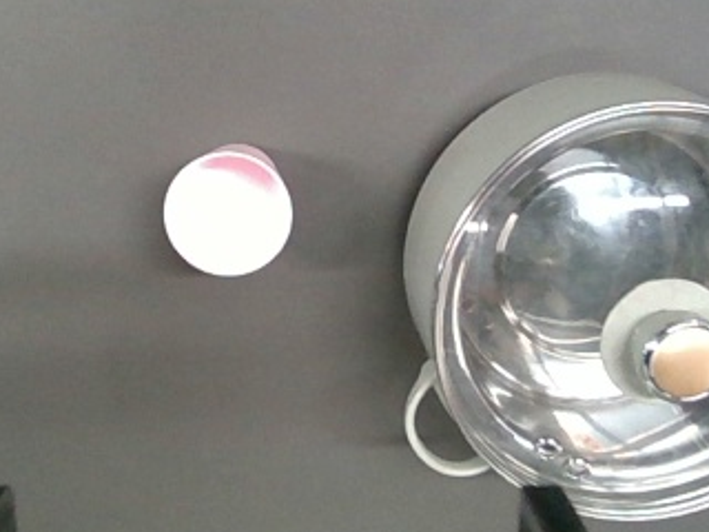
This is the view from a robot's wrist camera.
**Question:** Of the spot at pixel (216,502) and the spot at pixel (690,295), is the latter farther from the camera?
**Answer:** nope

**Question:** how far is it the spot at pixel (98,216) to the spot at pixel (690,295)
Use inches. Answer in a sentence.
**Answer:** I get 14.9 inches.

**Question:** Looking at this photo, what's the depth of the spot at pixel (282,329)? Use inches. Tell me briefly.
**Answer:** Close to 24.5 inches.

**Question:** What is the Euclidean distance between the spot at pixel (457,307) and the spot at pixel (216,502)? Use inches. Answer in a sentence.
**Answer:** That's roughly 11.0 inches.

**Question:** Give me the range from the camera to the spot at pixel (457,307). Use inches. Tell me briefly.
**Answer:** Roughly 19.6 inches.

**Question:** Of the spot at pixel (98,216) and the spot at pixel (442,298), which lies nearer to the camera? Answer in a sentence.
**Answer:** It's the spot at pixel (442,298).

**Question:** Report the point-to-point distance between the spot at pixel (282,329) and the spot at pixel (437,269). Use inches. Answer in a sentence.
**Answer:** That's roughly 6.9 inches.

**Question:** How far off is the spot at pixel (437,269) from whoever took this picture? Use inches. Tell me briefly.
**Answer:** Looks like 19.1 inches.

